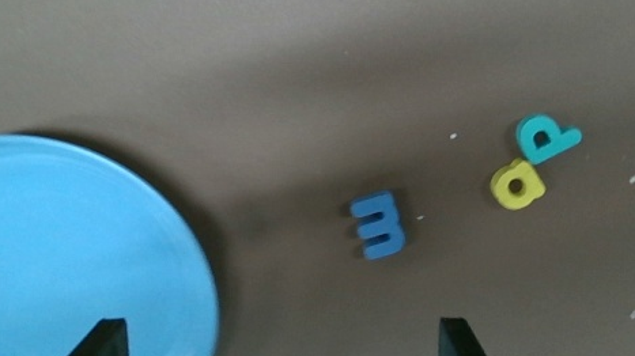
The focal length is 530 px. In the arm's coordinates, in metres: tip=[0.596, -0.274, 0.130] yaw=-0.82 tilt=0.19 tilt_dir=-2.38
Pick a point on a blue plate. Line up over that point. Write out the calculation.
Blue plate: pixel (19, 239)
Going straight down, the gripper lands at: (298, 176)
Error right in the picture ≈ -0.157 m
Error up in the picture ≈ -0.030 m
Picture right, in the arm's axes = (cos(yaw), sin(yaw)) = (cos(-0.82), sin(-0.82)) = (0.682, -0.731)
Picture up, in the arm's axes = (-sin(yaw), cos(yaw)) = (0.731, 0.682)
Move = error right · picture right + error up · picture up = -0.157 · (0.682, -0.731) + (-0.030) · (0.731, 0.682) = (-0.129, 0.094) m
Target = tip + move = (0.596, -0.274) + (-0.129, 0.094) = (0.467, -0.180) m
Length of the move = √((-0.129)² + 0.094²) = 0.160 m
Lined up to begin with (within 0.02 m)? 0.160 ≥ 0.02, so no
